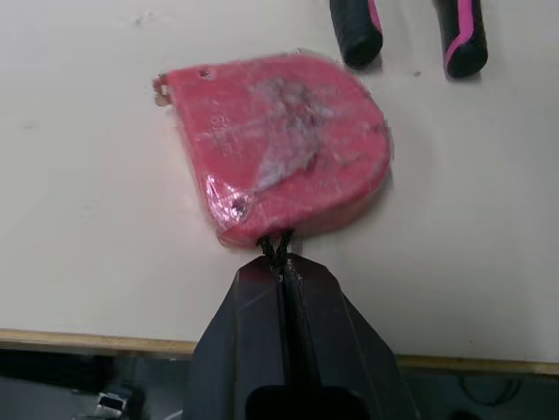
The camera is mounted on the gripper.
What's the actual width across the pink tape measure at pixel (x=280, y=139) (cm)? Best guess: 5.6 cm.
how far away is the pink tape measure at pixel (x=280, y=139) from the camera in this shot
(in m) The camera is 0.103 m from the pink tape measure at pixel (x=280, y=139).
